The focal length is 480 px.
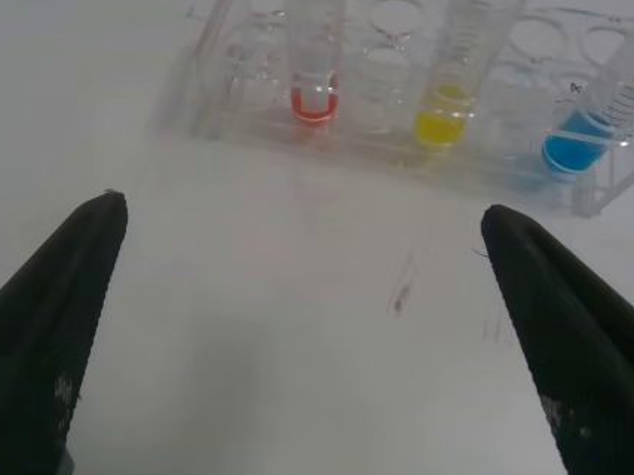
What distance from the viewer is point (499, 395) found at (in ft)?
0.85

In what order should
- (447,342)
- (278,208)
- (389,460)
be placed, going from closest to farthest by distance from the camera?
(389,460) < (447,342) < (278,208)

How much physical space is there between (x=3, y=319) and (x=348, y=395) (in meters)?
0.20

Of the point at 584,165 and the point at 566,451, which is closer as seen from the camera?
the point at 566,451

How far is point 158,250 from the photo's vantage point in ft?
0.93

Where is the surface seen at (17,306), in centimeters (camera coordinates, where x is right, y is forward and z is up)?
(-5.2, 7.8, -1.2)

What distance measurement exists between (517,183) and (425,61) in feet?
0.30

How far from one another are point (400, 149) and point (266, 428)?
18.5 centimetres

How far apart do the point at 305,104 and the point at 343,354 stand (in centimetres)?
14.5

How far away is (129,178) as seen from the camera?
0.30 m

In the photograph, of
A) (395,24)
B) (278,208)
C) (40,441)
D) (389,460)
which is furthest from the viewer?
(395,24)

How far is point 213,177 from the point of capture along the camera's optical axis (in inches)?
11.88

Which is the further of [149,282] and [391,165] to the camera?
[391,165]

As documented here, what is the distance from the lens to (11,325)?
0.07 m

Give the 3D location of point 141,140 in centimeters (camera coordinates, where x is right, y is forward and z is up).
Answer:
(-11.7, 31.1, 6.5)

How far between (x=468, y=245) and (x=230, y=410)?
163 mm

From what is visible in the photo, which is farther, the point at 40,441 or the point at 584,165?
the point at 584,165

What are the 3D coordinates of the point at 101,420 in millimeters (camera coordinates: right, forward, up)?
(-114, 245, -98)

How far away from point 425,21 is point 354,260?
0.19 meters

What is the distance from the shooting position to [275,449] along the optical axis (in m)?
0.24

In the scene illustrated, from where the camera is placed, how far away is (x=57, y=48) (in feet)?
1.11

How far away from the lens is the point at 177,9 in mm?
356

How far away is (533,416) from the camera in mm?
257
